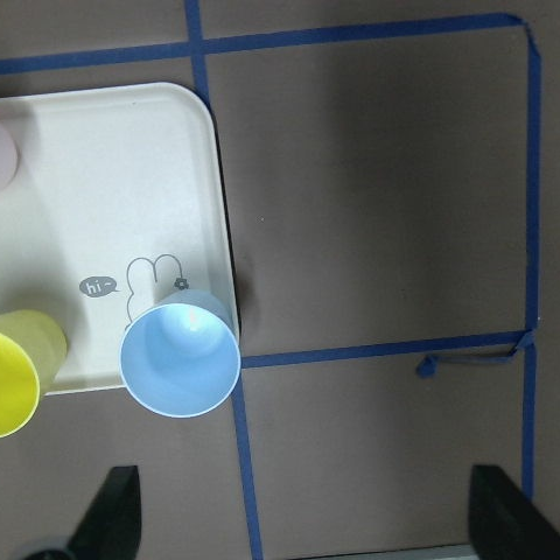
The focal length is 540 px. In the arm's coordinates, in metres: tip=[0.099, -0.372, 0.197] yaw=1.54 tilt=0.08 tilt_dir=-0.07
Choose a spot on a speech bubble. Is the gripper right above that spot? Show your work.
Speech bubble: pixel (97, 286)
Where the gripper would land: (288, 307)
Error right in the image ≈ -0.129 m
Error up in the image ≈ 0.018 m
Image right, in the arm's axes = (cos(yaw), sin(yaw)) = (cos(1.54), sin(1.54)) = (0.031, 1.000)
Image up, in the arm's axes = (-sin(yaw), cos(yaw)) = (-1.000, 0.031)
Move = error right × image right + error up × image up = -0.129 × (0.031, 1.000) + 0.018 × (-1.000, 0.031) = (-0.022, -0.128) m
Goal = tip + move = (0.099, -0.372) + (-0.022, -0.128) = (0.077, -0.500) m
Length of the move = √((-0.022)² + (-0.128)²) = 0.130 m
Lined up (within 0.02 m)? 0.130 ≥ 0.02, so no
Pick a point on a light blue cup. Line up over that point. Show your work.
Light blue cup: pixel (180, 361)
Where the gripper would land: (288, 307)
Error right in the image ≈ -0.074 m
Error up in the image ≈ -0.033 m
Image right, in the arm's axes = (cos(yaw), sin(yaw)) = (cos(1.54), sin(1.54)) = (0.031, 1.000)
Image up, in the arm's axes = (-sin(yaw), cos(yaw)) = (-1.000, 0.031)
Move = error right × image right + error up × image up = -0.074 × (0.031, 1.000) + (-0.033) × (-1.000, 0.031) = (0.031, -0.075) m
Goal = tip + move = (0.099, -0.372) + (0.031, -0.075) = (0.130, -0.447) m
Length of the move = √(0.031² + (-0.075)²) = 0.081 m
Lined up before moving (within 0.02 m)? 0.081 ≥ 0.02, so no
